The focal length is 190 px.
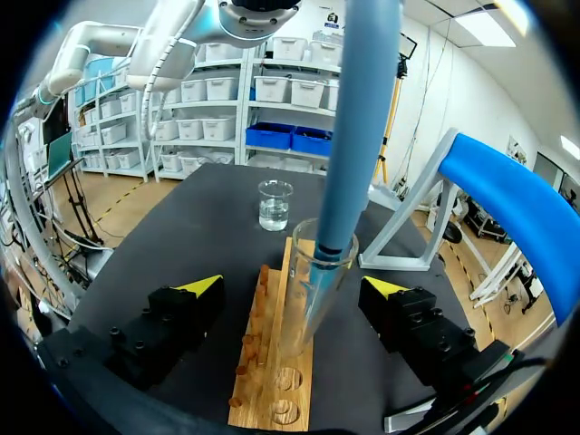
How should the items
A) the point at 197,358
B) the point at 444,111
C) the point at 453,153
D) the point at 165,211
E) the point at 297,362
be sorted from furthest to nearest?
the point at 444,111, the point at 165,211, the point at 453,153, the point at 197,358, the point at 297,362

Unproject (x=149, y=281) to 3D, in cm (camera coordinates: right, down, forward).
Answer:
(-22.8, 11.0, 22.5)

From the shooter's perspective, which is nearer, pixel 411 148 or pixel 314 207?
pixel 314 207

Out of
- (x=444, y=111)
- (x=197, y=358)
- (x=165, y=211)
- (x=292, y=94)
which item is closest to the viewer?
(x=197, y=358)

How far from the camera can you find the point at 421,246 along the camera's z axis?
1.269 ft

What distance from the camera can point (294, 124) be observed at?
82.02 inches

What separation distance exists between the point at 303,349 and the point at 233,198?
404 mm

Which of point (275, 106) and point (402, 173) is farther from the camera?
point (402, 173)

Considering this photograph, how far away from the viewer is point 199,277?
0.846 feet

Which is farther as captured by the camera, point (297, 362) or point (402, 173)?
point (402, 173)

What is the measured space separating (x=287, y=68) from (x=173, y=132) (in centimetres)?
142.2

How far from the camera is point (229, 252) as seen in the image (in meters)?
0.313

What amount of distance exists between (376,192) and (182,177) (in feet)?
7.062

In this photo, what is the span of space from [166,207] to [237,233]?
8.12 inches

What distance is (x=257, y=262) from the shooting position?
0.305 m

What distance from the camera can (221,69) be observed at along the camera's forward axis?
1645mm

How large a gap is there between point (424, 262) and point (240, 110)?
1.769 meters

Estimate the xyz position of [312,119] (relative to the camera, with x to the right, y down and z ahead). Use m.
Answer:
(0.210, -1.073, 2.027)

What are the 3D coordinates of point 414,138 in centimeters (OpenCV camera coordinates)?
(153.0, -93.6, 194.8)

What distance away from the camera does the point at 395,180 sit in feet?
7.610

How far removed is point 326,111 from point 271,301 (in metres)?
1.618

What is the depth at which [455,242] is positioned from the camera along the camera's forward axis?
1.149 metres

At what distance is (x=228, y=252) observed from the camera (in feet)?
1.027
